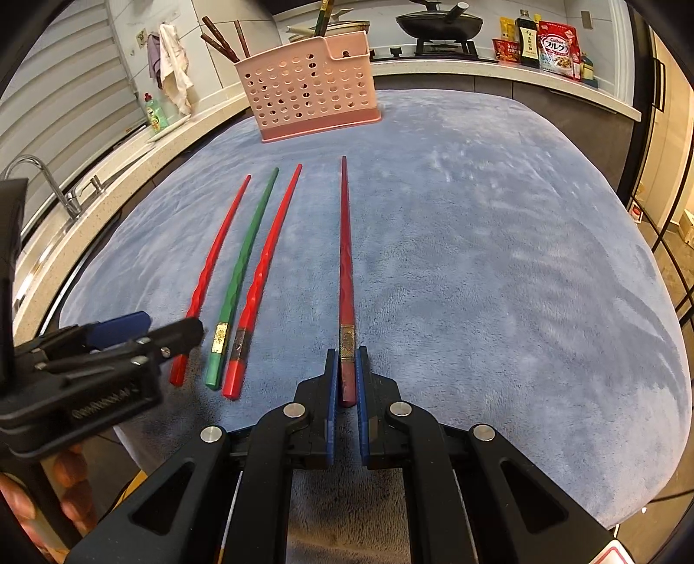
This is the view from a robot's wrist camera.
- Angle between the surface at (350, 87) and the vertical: 1°
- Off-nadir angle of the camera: 41°
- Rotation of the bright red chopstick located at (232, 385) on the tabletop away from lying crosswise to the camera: 80°
